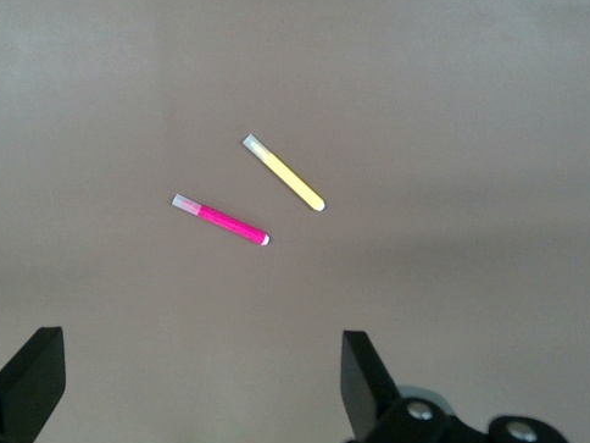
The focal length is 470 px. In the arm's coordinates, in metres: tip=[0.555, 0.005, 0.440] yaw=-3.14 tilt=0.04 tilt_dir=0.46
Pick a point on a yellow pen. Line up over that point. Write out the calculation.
Yellow pen: pixel (284, 173)
Spot straight below the gripper: (237, 171)
Error right in the image ≈ 0.058 m
Error up in the image ≈ -0.003 m
Image right, in the arm's axes = (cos(yaw), sin(yaw)) = (cos(-3.14), sin(-3.14)) = (-1.000, -0.002)
Image up, in the arm's axes = (-sin(yaw), cos(yaw)) = (0.002, -1.000)
Move = error right × image right + error up × image up = 0.058 × (-1.000, -0.002) + (-0.003) × (0.002, -1.000) = (-0.058, 0.003) m
Target = tip + move = (0.555, 0.005) + (-0.058, 0.003) = (0.497, 0.008) m
Distance to move = √((-0.058)² + 0.003²) = 0.058 m
Lined up before moving (within 0.02 m)? 0.058 ≥ 0.02, so no
